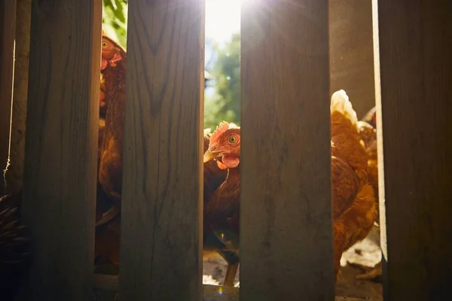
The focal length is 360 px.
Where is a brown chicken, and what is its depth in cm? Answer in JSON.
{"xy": [111, 150], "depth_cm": 55.0}
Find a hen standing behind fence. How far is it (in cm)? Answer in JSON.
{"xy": [343, 180], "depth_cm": 51.0}
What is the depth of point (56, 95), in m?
0.374
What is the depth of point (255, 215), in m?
0.328
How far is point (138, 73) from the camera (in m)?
0.353
